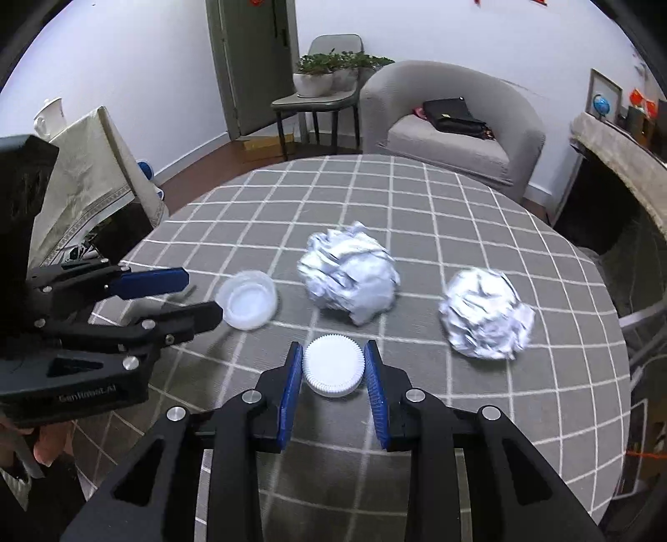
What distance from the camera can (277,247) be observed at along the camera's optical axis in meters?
0.197

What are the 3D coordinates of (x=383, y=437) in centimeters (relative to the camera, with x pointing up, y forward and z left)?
(-4.6, 6.5, -1.5)

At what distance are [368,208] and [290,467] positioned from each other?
0.206 m

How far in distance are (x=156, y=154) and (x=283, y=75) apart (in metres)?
1.582

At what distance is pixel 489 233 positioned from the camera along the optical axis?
0.198 m

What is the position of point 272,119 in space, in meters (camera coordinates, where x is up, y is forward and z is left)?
(1.696, 2.236, 0.636)

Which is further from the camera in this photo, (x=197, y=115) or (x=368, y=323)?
(x=197, y=115)

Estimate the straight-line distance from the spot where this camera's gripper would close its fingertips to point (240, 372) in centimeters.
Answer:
5.6

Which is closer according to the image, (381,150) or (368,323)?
(368,323)

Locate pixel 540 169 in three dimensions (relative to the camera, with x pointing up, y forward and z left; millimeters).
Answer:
(650, 1019, -1209)

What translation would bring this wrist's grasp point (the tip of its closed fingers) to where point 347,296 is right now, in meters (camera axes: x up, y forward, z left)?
(0.029, 0.004, -0.006)

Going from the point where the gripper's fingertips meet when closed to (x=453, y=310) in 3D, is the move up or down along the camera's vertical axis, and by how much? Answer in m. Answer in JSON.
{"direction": "up", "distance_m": 0.021}

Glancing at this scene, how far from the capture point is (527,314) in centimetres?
10.9

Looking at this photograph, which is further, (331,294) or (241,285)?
(241,285)

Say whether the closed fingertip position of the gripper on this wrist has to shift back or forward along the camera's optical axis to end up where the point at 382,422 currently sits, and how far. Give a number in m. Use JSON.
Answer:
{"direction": "back", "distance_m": 0.061}

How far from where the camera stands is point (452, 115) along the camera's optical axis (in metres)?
0.854

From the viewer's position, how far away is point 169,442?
0.048 m

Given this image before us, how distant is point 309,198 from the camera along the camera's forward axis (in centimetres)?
24.0

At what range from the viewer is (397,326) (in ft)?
0.482

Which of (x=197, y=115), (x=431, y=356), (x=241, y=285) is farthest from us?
(x=197, y=115)

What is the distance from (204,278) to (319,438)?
5.55 inches

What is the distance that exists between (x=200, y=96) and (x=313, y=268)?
7.559 ft

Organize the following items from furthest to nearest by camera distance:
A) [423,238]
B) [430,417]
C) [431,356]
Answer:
[423,238] → [431,356] → [430,417]

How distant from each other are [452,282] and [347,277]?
0.060 m

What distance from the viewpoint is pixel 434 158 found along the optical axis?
0.815 metres

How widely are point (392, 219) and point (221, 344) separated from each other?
0.544 ft

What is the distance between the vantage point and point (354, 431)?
4.31 inches
